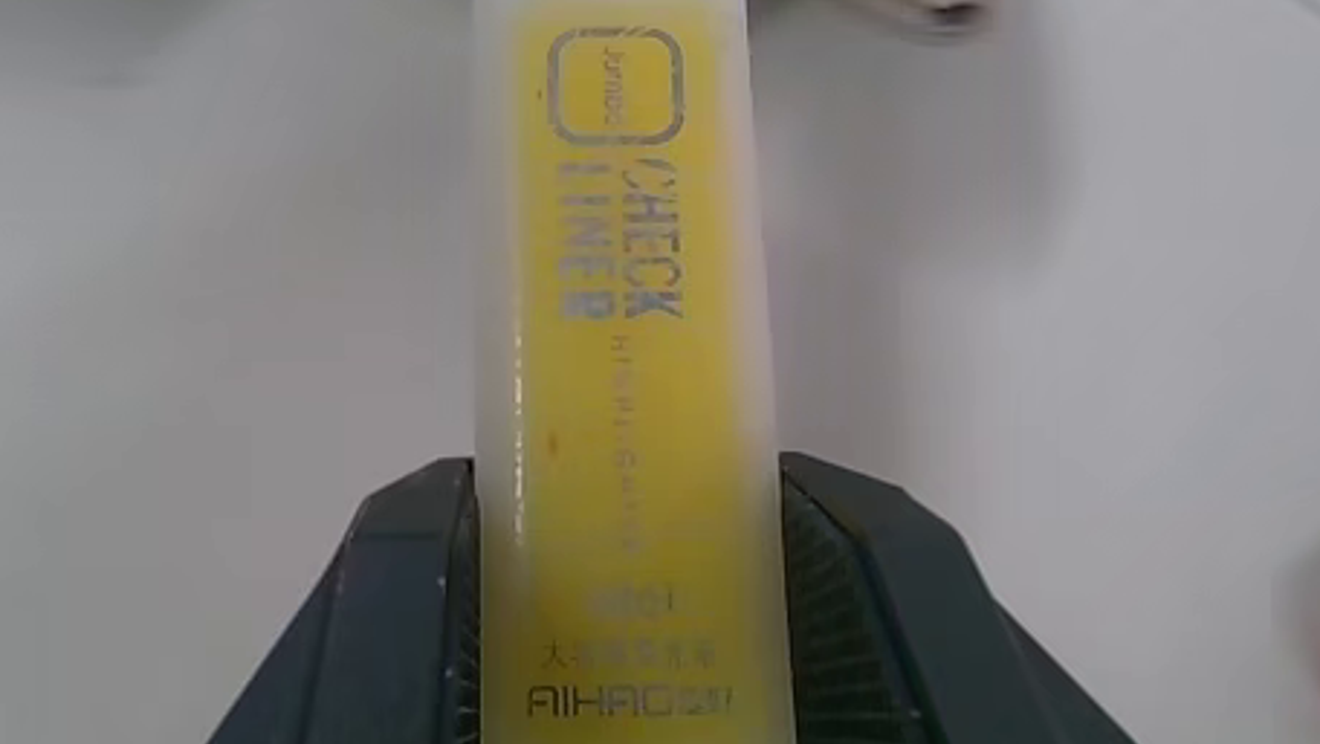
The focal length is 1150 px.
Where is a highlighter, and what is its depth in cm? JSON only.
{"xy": [618, 235], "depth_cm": 9.2}
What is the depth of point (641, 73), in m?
0.096
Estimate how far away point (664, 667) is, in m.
0.084
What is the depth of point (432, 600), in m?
0.070
